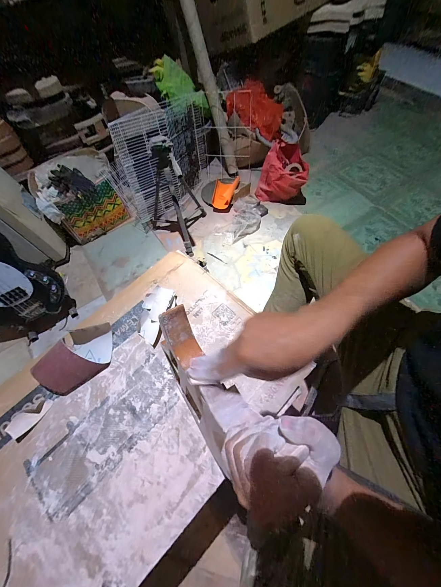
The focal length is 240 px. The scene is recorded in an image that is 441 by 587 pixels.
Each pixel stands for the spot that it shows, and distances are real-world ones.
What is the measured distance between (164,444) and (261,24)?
1878mm

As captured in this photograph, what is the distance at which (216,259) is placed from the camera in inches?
50.59

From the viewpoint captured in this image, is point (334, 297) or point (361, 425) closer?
point (334, 297)

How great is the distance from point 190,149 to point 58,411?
1.420 m

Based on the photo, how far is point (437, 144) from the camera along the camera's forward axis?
1.589 meters

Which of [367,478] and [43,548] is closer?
[367,478]

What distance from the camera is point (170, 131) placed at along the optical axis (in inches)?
45.84

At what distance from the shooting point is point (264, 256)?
1280 millimetres

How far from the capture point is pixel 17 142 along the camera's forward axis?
4.052ft

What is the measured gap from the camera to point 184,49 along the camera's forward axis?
1372 millimetres

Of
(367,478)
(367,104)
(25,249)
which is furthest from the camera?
(367,104)

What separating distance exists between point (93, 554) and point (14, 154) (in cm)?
171.8

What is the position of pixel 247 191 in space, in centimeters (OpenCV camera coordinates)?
(15.5, -59.1, 136.8)

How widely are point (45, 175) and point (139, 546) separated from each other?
152.8cm

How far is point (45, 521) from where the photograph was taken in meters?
0.485

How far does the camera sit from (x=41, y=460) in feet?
1.746

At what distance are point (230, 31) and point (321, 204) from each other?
98.4 cm

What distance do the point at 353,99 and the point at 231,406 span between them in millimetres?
2379

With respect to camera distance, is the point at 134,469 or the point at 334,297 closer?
the point at 334,297

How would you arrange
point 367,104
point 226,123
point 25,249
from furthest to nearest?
point 367,104
point 226,123
point 25,249

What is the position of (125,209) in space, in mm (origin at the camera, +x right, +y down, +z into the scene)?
(-557, -490, 1386)

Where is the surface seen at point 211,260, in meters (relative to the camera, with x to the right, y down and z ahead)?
(-0.048, -0.178, 1.281)

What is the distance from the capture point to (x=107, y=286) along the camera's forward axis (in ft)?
4.028
